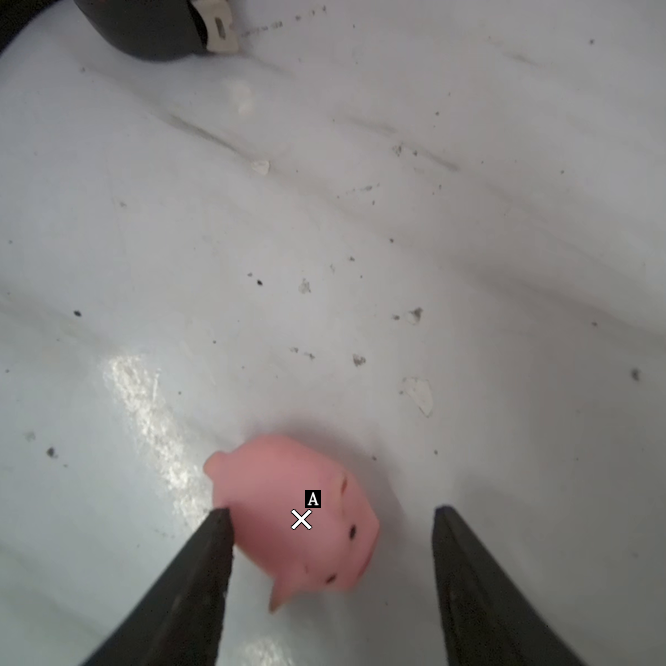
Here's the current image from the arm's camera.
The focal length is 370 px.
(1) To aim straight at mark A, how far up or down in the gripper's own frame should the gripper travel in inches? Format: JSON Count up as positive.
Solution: {"up_in": 0.1}
